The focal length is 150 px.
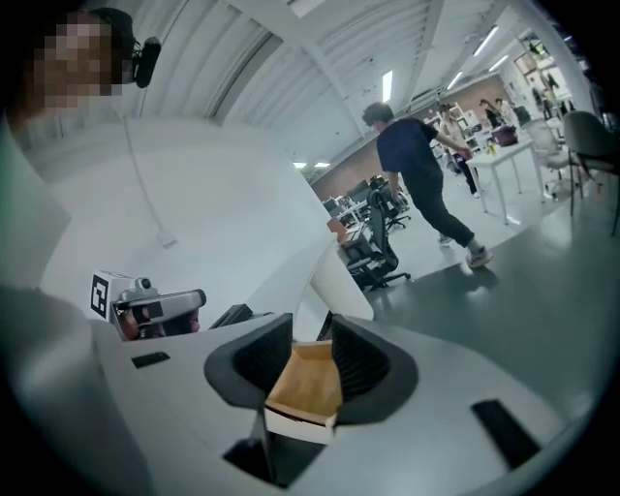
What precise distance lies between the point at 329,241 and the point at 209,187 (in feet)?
3.234

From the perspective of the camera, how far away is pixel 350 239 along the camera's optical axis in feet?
5.919

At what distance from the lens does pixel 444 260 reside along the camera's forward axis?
1.331 meters

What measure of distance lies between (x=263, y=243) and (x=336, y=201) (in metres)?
3.463

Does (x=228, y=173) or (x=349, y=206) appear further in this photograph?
(x=349, y=206)

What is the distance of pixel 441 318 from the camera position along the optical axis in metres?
0.663

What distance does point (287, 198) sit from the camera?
1.621 m

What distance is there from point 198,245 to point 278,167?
147.3cm

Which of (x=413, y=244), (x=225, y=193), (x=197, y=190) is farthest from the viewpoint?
(x=413, y=244)

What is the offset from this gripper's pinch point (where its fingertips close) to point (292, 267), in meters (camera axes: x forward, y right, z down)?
(0.791, -0.121, 0.085)

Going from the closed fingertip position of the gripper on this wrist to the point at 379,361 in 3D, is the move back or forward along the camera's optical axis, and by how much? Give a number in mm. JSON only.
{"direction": "back", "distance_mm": 50}

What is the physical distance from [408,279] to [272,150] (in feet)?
8.064

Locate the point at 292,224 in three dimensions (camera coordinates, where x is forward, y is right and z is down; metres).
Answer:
(1.502, -0.214, -0.226)

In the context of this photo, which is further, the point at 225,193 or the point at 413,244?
the point at 413,244

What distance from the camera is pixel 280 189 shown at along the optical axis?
1.593 metres

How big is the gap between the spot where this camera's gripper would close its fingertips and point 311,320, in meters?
1.227

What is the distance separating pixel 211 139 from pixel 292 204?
111.2cm

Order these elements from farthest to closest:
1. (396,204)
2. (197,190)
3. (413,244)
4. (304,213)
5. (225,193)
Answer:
(396,204)
(413,244)
(304,213)
(225,193)
(197,190)

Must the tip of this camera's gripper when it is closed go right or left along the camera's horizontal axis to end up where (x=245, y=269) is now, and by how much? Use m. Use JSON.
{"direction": "left", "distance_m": 0.448}

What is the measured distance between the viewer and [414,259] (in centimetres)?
172.4

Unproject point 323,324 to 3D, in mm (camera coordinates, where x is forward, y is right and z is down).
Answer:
(1258, 98, 727)

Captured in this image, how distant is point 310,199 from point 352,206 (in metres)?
2.286

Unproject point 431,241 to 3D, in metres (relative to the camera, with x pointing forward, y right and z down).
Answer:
(1.741, 1.693, -0.059)

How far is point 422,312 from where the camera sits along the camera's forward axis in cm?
79.7

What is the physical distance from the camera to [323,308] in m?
1.342

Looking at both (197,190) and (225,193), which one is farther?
(225,193)

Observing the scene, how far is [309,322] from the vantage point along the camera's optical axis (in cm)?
115.4
